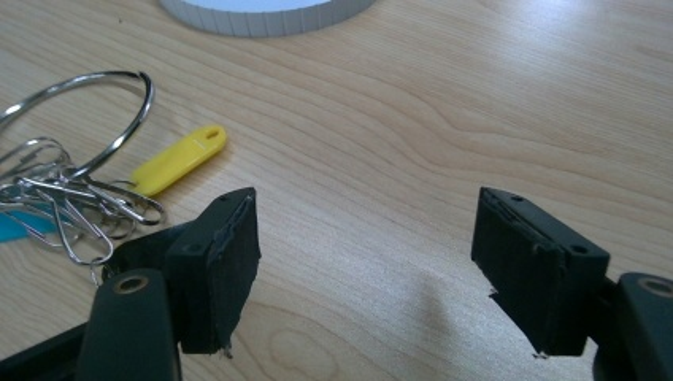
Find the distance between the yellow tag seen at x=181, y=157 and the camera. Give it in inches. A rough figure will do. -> 6 in.
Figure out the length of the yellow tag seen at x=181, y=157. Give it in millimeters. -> 45 mm.
